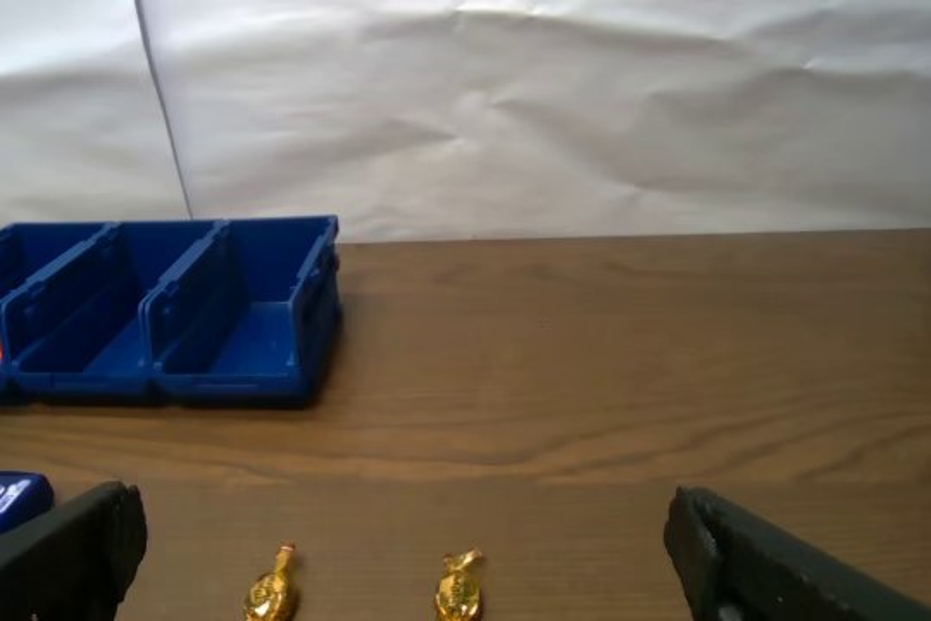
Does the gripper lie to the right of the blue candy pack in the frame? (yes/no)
yes

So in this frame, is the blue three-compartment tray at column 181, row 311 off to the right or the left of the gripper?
left

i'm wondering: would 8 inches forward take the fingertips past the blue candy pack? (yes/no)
yes

